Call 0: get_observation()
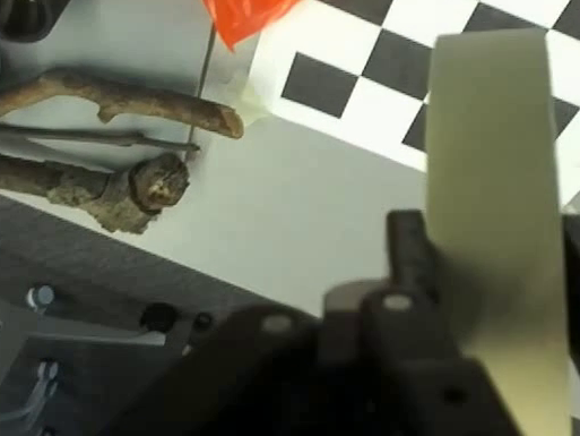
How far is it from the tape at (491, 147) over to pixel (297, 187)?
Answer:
roughly 41.0 cm
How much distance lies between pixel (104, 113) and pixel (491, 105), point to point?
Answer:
That's roughly 39.0 cm.
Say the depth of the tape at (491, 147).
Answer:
About 16.4 cm from the camera.
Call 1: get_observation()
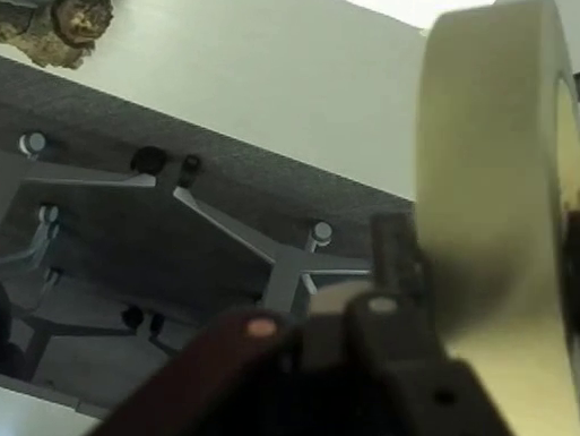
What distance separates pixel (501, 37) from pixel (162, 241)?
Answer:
roughly 260.9 cm
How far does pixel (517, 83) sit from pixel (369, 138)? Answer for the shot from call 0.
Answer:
Just about 34.8 cm.
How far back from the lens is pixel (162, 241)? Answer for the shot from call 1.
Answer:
273.2 cm, roughly.
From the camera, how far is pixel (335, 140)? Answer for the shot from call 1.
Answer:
The camera is 66.9 cm from pixel (335, 140).
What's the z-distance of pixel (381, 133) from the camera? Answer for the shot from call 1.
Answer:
64.0 cm or so.
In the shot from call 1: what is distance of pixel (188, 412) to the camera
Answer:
It's roughly 10.7 cm from the lens.
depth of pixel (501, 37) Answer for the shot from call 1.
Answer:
About 16.6 cm from the camera.
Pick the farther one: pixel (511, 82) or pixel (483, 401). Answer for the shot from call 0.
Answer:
I'd go with pixel (511, 82).
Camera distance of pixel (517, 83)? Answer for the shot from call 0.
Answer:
Close to 17.0 cm.
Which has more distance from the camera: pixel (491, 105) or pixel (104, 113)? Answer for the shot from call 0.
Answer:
Probably pixel (104, 113).
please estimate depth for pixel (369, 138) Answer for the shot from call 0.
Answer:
Roughly 51.7 cm.
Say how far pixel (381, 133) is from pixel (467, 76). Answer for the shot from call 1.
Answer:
Close to 48.1 cm.
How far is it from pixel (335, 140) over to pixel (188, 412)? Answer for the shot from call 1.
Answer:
57.0 cm
